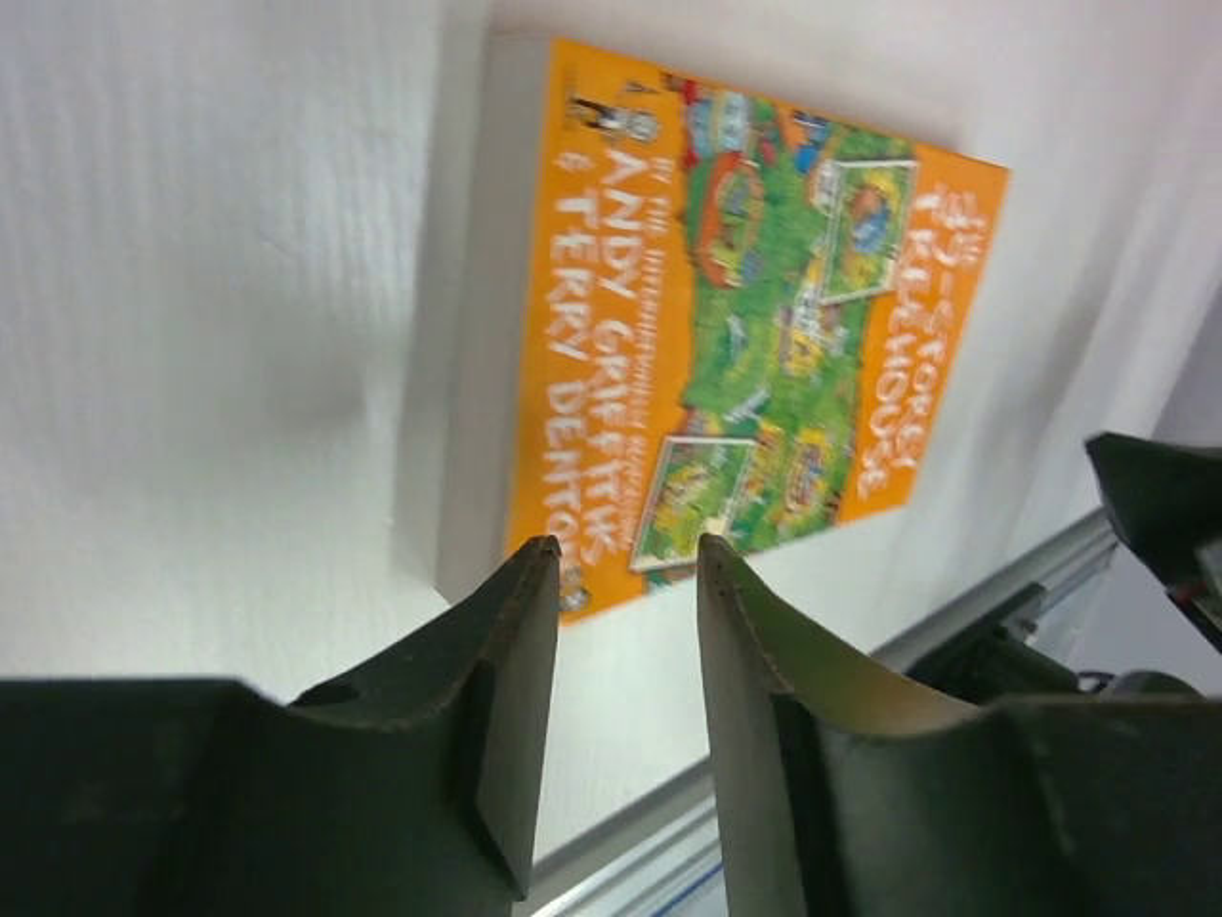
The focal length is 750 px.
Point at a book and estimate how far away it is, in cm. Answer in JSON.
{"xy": [722, 277], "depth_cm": 18.3}
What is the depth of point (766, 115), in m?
0.173
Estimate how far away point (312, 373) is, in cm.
14.9
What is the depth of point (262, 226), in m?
0.133
